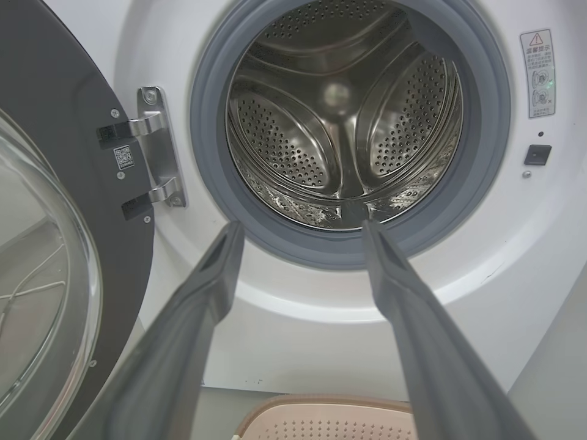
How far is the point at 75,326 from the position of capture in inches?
9.44

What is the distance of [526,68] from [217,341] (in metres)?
0.533

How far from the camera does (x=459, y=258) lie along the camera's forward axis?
383mm

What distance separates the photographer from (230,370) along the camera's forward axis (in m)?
0.537

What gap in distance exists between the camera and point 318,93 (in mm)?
650

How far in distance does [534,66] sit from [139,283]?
1.499ft

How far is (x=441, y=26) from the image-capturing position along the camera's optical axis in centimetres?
25.6

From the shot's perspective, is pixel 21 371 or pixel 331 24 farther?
pixel 331 24

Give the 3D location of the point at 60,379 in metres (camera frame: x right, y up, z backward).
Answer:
(-0.173, -0.119, -0.230)

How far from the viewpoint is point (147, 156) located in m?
0.354

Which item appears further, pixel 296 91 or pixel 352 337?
pixel 296 91

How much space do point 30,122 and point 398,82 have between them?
61.9cm

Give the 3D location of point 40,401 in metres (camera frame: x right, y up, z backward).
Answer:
(-0.191, -0.137, -0.233)

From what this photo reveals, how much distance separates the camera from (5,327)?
0.824 feet

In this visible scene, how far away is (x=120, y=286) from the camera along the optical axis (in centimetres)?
32.1

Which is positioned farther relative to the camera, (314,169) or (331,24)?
(314,169)

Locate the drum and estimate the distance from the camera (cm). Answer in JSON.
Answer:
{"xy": [342, 122], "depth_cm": 67.5}

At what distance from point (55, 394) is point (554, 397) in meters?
0.771
